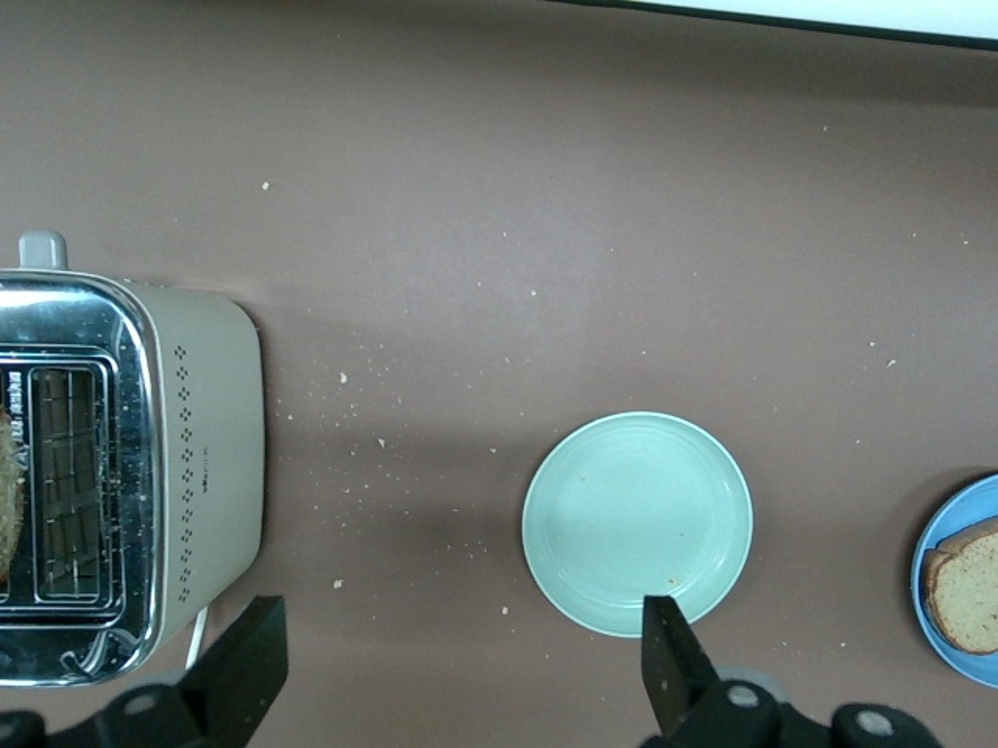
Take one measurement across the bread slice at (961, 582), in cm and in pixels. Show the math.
True size ≈ 10.1 cm
Edge pixels: (961, 532), (961, 649)
Size in the image = 649 − 532 = 117 px
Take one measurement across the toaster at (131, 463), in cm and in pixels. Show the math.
True size ≈ 23.3 cm
Edge pixels: (131, 282), (131, 667)
Size in the image = 667 − 282 = 385 px
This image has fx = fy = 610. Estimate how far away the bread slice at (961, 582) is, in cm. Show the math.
Distance = focal length × true size / size in the image = 610 × 10.1 / 117 = 52.7 cm
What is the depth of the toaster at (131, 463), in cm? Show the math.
Distance = focal length × true size / size in the image = 610 × 23.3 / 385 = 36.9 cm
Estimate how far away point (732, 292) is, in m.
0.529
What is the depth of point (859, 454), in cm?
53.9
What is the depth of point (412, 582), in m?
0.542
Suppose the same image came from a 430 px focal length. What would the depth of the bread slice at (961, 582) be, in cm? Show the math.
Distance = focal length × true size / size in the image = 430 × 10.1 / 117 = 37.1 cm
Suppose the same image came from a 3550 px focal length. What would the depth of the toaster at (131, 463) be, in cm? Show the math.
Distance = focal length × true size / size in the image = 3550 × 23.3 / 385 = 214.8 cm
